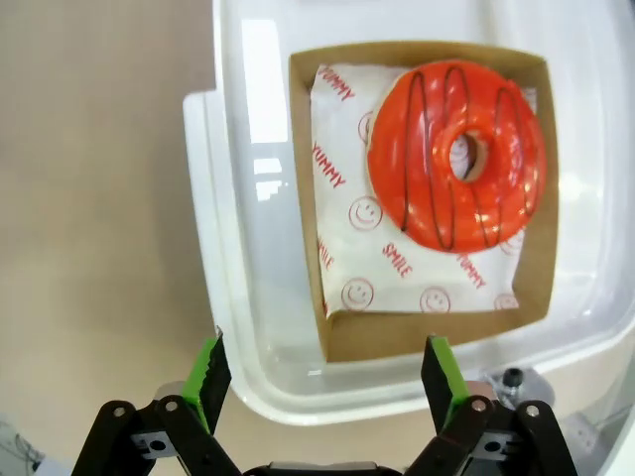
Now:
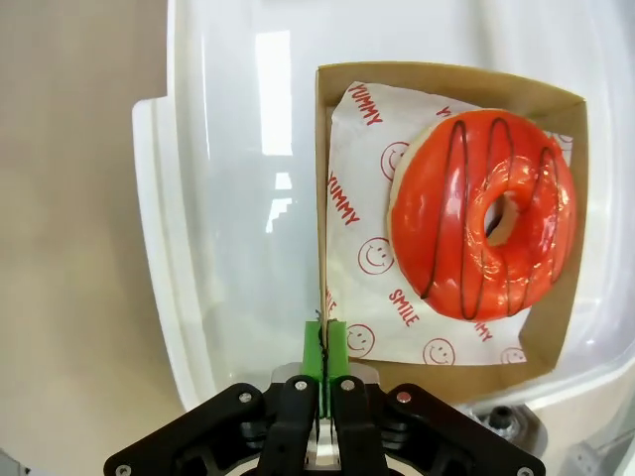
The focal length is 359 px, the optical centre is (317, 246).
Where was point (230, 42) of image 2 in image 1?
[271, 39]
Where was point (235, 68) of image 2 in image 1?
[277, 64]
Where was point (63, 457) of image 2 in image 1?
hidden
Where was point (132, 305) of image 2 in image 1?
[172, 288]
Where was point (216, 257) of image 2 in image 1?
[261, 237]
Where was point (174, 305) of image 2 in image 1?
[223, 284]
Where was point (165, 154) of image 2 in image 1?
[215, 142]
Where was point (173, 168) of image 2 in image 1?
[223, 155]
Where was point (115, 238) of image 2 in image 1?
[156, 223]
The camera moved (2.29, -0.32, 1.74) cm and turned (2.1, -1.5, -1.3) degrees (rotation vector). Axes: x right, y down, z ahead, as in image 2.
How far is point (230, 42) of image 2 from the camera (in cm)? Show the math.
In image 1: (271, 39)
Lens distortion: too large to triangulate
Depth by eye ~ 13.9 cm
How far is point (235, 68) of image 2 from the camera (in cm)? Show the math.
In image 1: (277, 64)
Lens distortion: too large to triangulate
Depth by eye ~ 14.2 cm
